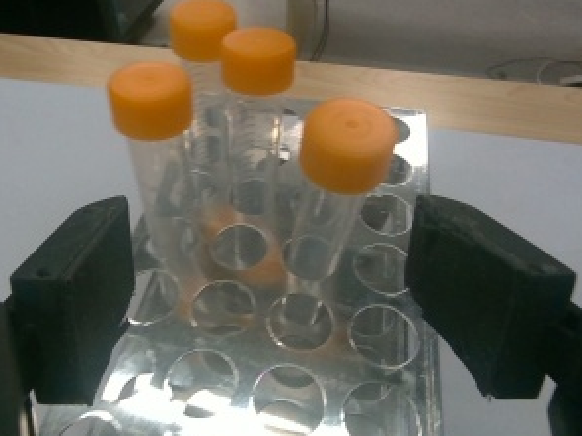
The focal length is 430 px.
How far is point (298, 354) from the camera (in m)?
0.119
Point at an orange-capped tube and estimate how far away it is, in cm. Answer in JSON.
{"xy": [350, 139], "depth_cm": 9.1}
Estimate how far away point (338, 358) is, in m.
0.117
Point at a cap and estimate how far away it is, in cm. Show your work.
Location: (148, 85)
Edges: (111, 101), (190, 101)
Span in pixels = 190 − 111 = 79 px
True span ≈ 1.9 cm
Depth = focal length × true span / span in pixels = 430 × 1.9 / 79 = 10.3 cm
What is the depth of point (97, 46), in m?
0.421
